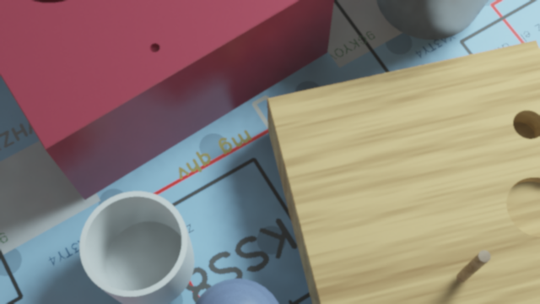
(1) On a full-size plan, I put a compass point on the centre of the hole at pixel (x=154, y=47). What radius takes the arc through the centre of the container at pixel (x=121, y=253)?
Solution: 0.08 meters
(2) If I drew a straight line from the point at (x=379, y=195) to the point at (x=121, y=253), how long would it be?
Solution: 0.13 meters
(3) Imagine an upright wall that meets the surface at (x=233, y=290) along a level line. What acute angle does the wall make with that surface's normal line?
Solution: 40°
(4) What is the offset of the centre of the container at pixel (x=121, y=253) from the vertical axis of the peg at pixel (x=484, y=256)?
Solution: 0.14 meters
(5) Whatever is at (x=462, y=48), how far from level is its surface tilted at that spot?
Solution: 0°
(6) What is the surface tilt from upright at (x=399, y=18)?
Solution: 7°
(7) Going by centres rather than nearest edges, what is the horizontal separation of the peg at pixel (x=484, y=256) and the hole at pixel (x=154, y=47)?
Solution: 0.16 meters
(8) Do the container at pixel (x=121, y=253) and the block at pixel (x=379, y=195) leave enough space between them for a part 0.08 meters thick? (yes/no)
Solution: no
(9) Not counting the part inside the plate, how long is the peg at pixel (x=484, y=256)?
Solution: 0.04 meters
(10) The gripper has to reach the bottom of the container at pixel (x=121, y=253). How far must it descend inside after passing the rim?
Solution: 0.04 meters
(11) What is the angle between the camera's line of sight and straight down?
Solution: 21°
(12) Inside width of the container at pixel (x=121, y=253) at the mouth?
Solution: 0.04 meters
